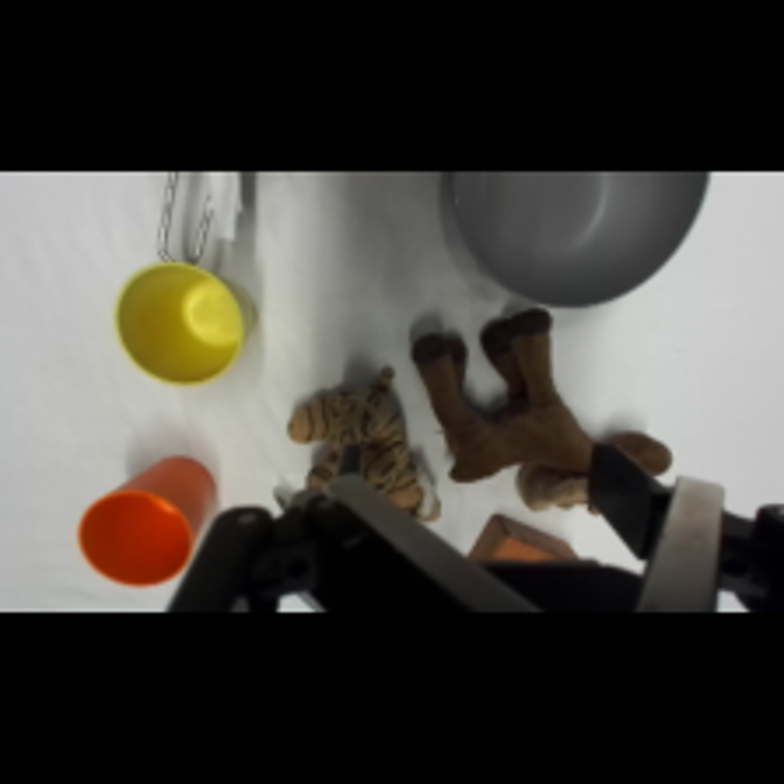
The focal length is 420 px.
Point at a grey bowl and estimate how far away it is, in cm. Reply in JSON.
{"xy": [575, 232], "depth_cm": 35.0}
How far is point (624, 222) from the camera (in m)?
0.333
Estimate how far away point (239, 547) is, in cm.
9.1
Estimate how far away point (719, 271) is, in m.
0.373
